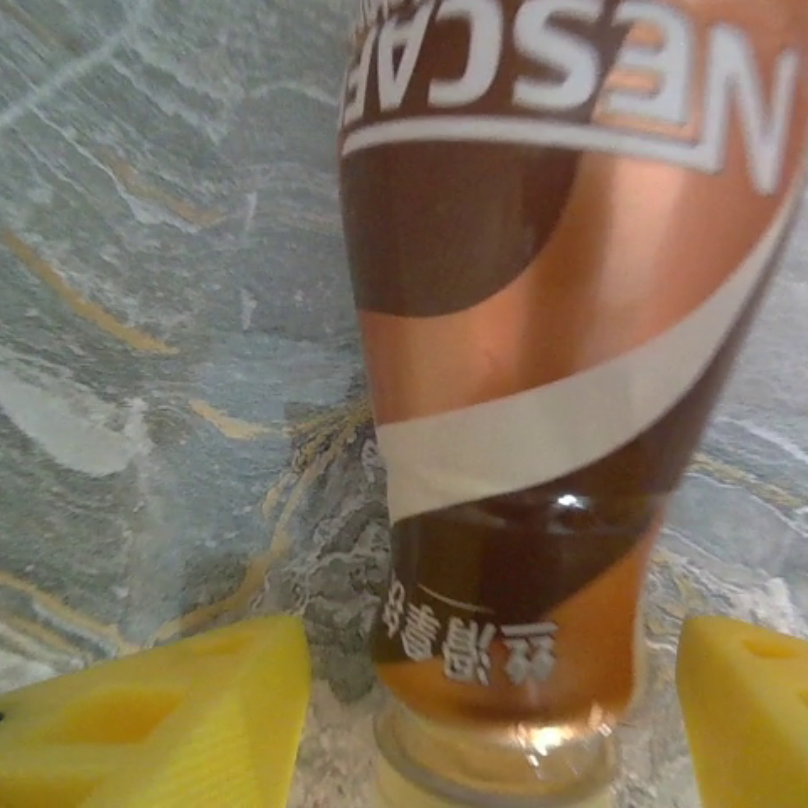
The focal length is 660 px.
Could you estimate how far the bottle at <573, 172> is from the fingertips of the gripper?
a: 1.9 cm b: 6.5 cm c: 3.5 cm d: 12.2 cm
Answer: b: 6.5 cm
